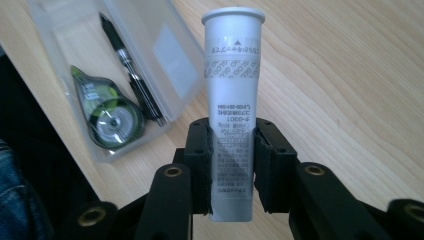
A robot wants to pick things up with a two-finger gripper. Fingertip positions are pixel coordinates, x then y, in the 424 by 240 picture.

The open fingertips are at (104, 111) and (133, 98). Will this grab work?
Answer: No

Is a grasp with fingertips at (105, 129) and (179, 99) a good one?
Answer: No

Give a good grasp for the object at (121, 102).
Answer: [[82, 121], [155, 88]]

